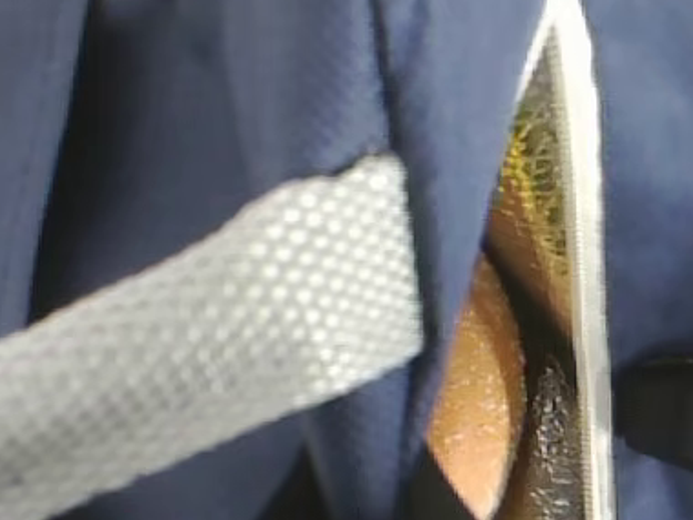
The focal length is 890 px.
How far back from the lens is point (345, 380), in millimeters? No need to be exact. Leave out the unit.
91
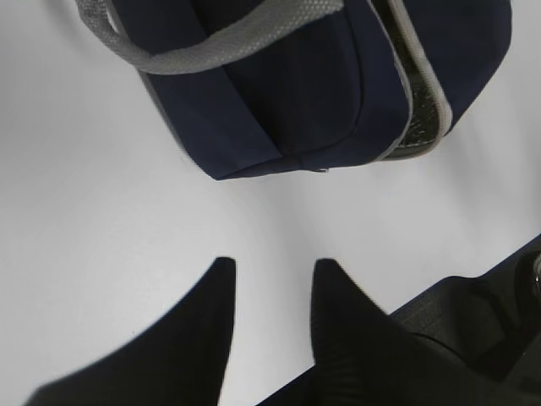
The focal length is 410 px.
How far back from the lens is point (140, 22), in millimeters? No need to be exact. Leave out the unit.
270
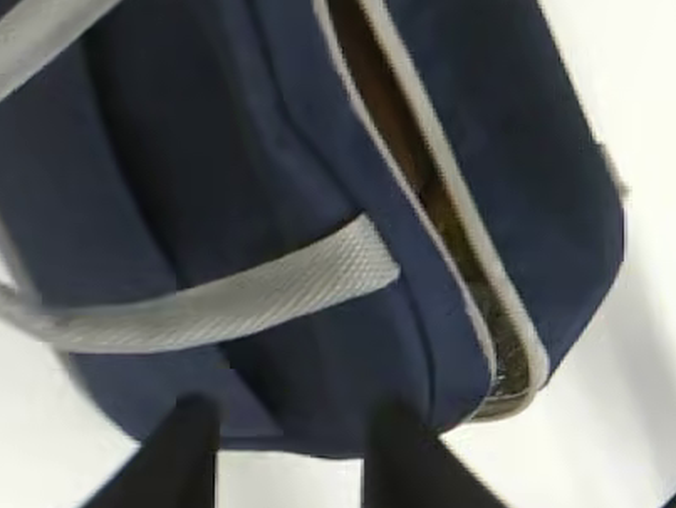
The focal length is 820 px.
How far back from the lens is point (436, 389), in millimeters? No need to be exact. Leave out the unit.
232
